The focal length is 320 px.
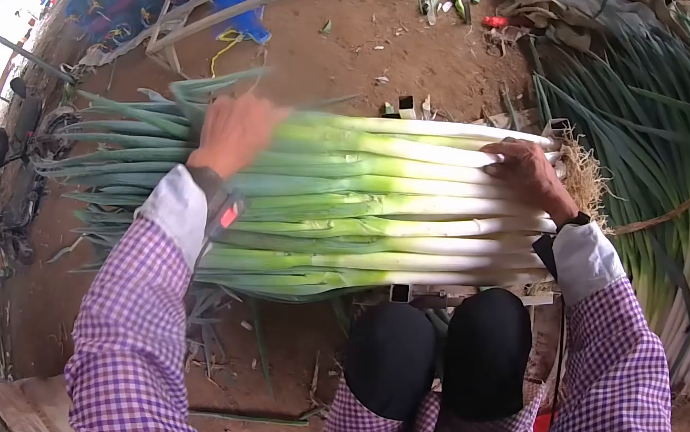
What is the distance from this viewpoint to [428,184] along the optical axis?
0.456m

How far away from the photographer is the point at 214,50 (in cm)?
130.8

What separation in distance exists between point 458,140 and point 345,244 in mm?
258

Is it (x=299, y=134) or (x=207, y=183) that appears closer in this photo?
(x=207, y=183)

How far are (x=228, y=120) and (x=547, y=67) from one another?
1.014 metres

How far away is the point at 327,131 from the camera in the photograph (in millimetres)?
436

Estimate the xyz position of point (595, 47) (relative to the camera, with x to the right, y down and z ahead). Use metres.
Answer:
(0.874, -0.518, 0.733)

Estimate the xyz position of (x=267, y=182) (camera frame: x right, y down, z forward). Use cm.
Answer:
(-10.3, -4.4, 42.2)

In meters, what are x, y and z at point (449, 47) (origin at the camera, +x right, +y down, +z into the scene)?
(0.377, -0.568, 0.971)

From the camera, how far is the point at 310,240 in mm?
439

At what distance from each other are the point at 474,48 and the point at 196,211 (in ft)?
3.439

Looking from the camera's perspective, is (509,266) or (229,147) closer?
(229,147)

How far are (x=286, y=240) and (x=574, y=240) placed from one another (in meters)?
0.383

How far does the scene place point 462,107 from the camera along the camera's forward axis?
907 mm

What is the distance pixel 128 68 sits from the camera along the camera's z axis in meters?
1.681

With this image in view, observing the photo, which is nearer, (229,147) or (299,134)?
(229,147)

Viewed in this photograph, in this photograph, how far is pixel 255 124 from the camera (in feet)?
1.340

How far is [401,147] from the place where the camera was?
0.447 meters

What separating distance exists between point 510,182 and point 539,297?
313mm

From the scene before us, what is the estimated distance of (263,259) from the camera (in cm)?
44.9

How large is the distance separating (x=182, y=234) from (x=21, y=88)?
2.051 meters
